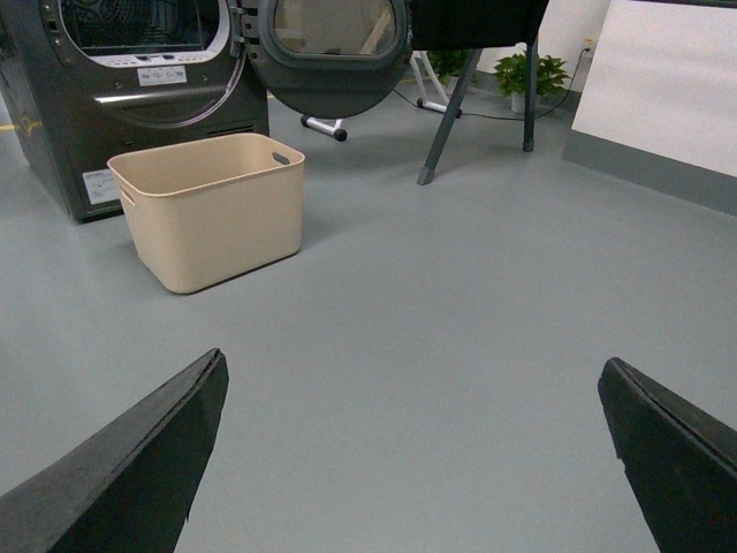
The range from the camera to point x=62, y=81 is 105 centimetres.
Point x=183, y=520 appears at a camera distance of 8 centimetres.
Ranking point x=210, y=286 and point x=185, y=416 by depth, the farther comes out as point x=210, y=286.
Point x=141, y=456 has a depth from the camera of 7 centimetres.
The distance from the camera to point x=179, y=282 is 98 centimetres.
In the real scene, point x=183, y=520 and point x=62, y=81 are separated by 128 centimetres, point to point.
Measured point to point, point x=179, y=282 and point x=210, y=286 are 7 centimetres apart.
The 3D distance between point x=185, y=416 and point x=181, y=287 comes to 98 centimetres.
